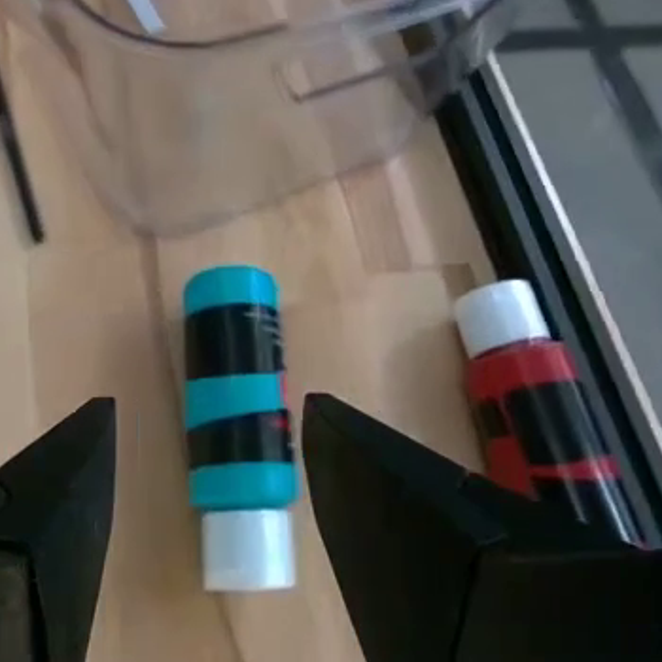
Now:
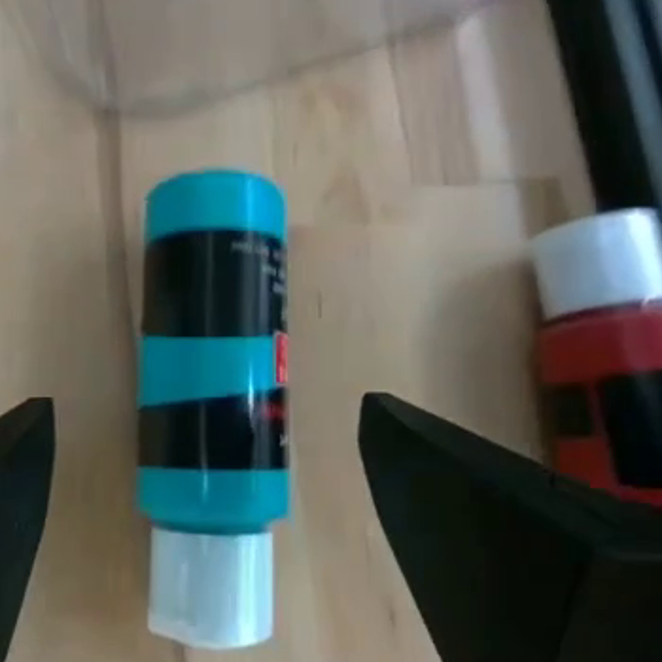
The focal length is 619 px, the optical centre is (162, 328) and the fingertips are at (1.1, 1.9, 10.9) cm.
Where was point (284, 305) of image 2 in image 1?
[283, 354]
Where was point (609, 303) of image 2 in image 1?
[508, 342]
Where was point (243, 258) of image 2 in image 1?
[252, 322]
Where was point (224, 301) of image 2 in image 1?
[241, 351]
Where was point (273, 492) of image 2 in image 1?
[284, 478]
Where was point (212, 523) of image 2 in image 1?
[243, 503]
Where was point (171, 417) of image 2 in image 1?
[210, 430]
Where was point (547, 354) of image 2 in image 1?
[472, 381]
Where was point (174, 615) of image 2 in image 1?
[224, 568]
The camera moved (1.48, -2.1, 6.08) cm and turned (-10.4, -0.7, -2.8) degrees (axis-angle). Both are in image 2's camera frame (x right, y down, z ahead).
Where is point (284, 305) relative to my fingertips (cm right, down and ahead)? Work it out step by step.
Same point in image 1: (283, 354)
Lens distortion: small
With the camera's turn undone = (283, 354) rotated by (10.4, 0.7, 2.8) degrees = (293, 247)
Parallax in y = 247 - 305 = -58 px
Pixels from centre = 247 - 328 = -81 px
Depth = (focal length * move down - pixels from centre * move ahead) / parallax = (619 * (-2.1) - (-81) * 6.08) / (-58) = (-1299.9 - (-492.48)) / (-58) = -807.42 / (-58) = 13.9 cm
Right of the camera = (x - centre x) * depth / focal length = (284 - 162) * 13.9 / 619 = 2.7 cm
Down from the camera = (y - centre y) * depth / focal length = (305 - 328) * 13.9 / 619 = -0.5 cm
Offset = (right, down, depth) - fingertips = (2.7, -0.5, 13.9) - (1.1, 1.9, 10.9) = (1.6, -2.4, 3.0) cm
Would the fingertips close on that exact spot? no
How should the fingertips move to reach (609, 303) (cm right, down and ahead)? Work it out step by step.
Same point in image 1: (508, 342)
Lens distortion: small
With the camera's turn undone = (508, 342) rotated by (10.4, 0.7, 2.8) degrees = (523, 246)
Parallax in x = 523 - 609 = -86 px
Pixels from centre = 523 - 162 = 361 px
Depth = (focal length * move right - pixels from centre * move ahead) / parallax = (619 * 1.48 - 361 * 6.08) / (-86) = (916.12 - 2194.88) / (-86) = -1278.76 / (-86) = 14.9 cm
Right of the camera: about 11.0 cm
Down from the camera: about -0.6 cm
Offset = (right, down, depth) - fingertips = (11.0, -0.6, 14.9) - (1.1, 1.9, 10.9) = (9.9, -2.5, 4.0) cm
Would the fingertips close on that exact spot? no
